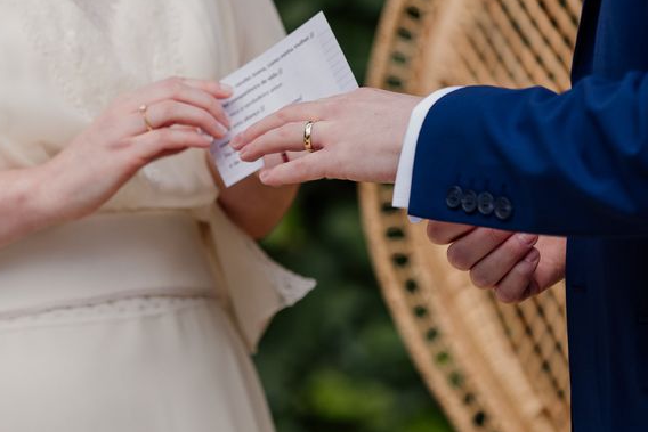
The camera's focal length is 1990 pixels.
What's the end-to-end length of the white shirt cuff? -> It's about 0.10m long.
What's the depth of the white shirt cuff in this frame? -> Roughly 1.69m from the viewpoint.
